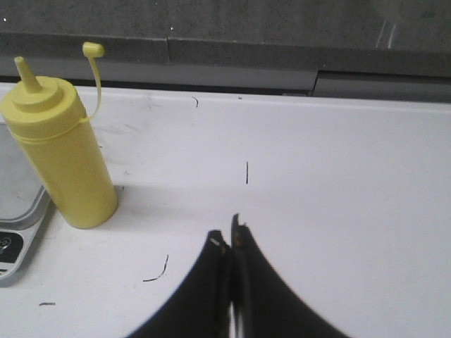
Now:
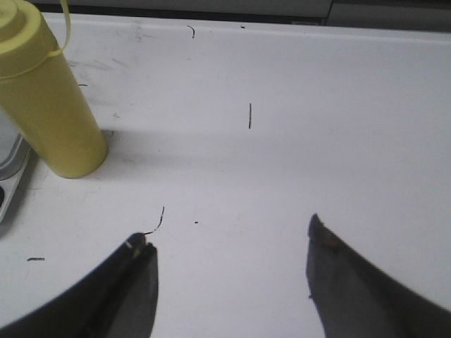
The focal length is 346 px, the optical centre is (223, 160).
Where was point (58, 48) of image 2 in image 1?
[86, 116]
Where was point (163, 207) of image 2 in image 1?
[167, 255]
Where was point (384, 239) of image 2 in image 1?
[371, 286]
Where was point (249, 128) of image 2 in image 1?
[246, 183]
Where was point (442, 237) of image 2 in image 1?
[426, 285]
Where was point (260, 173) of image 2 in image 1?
[256, 224]
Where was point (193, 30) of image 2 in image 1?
[197, 101]
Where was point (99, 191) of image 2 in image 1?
[108, 241]
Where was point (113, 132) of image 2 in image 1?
[123, 187]
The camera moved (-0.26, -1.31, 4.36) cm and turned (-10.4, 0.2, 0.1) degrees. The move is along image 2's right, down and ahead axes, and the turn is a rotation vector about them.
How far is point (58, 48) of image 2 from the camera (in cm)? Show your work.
In image 1: (86, 116)
Lens distortion: small
Without the rotation = (86, 116) rotated by (10.4, -0.2, -0.1) degrees = (79, 50)
Shift in x = 79 - 58 = 21 px
Pixels from centre = 79 - 223 = -144 px
Depth = (focal length × move right - pixels from centre × move ahead) / shift = (346 × (-0.26) - (-144) × 4.36) / 21 = (-89.96 - (-627.84)) / 21 = 537.88 / 21 = 25.6 cm
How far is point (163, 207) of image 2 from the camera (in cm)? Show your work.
In image 1: (167, 255)
Lens distortion: small
Without the rotation = (167, 255) rotated by (10.4, -0.2, -0.1) degrees = (168, 190)
Shift in y = 190 - 207 = -17 px
Pixels from centre = 190 - 160 = 30 px
Depth = (focal length × move down - pixels from centre × move ahead) / shift = (346 × (-1.31) - 30 × 4.36) / (-17) = (-453.26 - 130.8) / (-17) = -584.06 / (-17) = 34.4 cm
